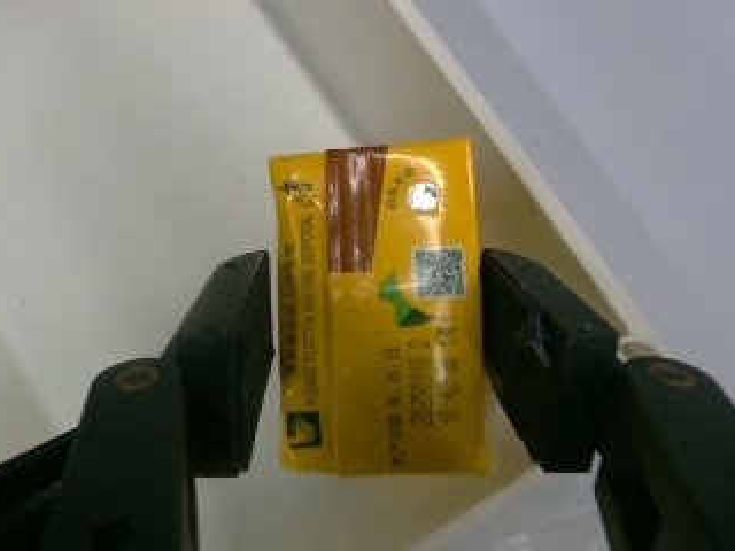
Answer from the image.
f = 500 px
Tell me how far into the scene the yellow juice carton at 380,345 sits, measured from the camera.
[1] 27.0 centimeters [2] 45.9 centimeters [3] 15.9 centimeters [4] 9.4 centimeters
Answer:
[4] 9.4 centimeters
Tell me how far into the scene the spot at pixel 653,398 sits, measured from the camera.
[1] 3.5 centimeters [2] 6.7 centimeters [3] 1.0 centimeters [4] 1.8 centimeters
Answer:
[2] 6.7 centimeters
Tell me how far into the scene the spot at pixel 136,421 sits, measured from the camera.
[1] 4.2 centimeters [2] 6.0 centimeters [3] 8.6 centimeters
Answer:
[2] 6.0 centimeters
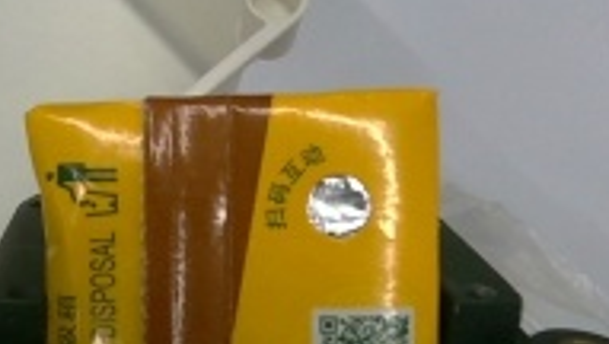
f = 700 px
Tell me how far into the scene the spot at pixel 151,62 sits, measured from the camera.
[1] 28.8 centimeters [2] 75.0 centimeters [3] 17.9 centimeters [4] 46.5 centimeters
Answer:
[1] 28.8 centimeters
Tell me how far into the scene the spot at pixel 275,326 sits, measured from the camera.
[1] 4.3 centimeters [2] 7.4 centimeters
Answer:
[2] 7.4 centimeters
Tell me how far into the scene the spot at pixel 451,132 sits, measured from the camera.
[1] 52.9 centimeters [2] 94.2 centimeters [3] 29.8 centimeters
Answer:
[3] 29.8 centimeters
